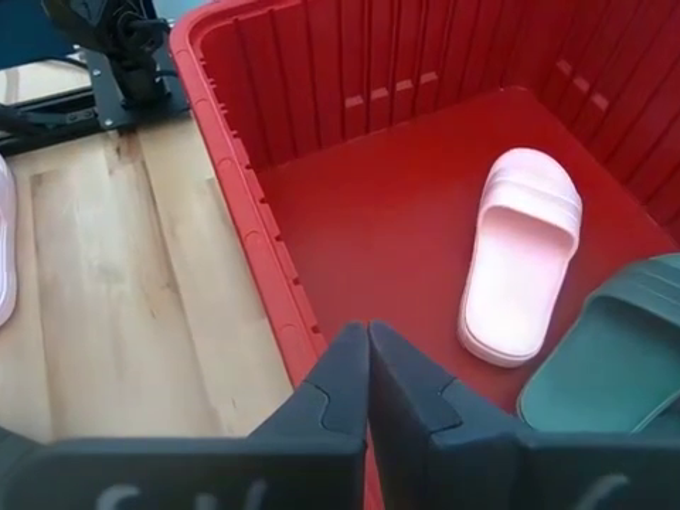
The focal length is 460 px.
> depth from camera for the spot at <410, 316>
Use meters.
Estimated at 0.461 m.
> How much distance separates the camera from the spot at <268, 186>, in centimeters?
54.6 cm, roughly.
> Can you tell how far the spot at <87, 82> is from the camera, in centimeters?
Its depth is about 64.6 cm.
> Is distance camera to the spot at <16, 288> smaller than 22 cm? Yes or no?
no
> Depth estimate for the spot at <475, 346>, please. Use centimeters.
It's 42.0 cm away.
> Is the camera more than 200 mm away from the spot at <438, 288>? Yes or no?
yes
